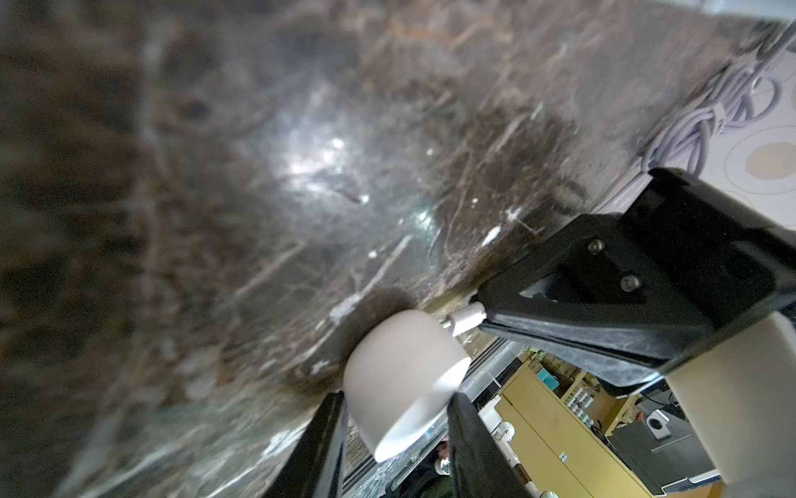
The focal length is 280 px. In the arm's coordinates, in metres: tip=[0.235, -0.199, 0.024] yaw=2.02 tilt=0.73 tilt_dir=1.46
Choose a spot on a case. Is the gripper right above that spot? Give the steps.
Case: pixel (399, 380)
Going straight down, the gripper lands at: (395, 406)
Offset right in the picture ≈ 0.001 m
Offset up in the picture ≈ 0.025 m
Picture right, in the arm's axes = (cos(yaw), sin(yaw)) = (cos(2.02), sin(2.02)) = (-0.434, 0.901)
Picture up, in the arm's axes = (-sin(yaw), cos(yaw)) = (-0.901, -0.434)
Move = offset right × picture right + offset up × picture up = 0.001 × (-0.434, 0.901) + 0.025 × (-0.901, -0.434) = (-0.023, -0.010) m
Goal = tip + move = (0.235, -0.199) + (-0.023, -0.010) = (0.212, -0.209) m
Distance to move = √((-0.023)² + (-0.010)²) = 0.025 m
Lined up (within 0.02 m)? 0.025 ≥ 0.02, so no
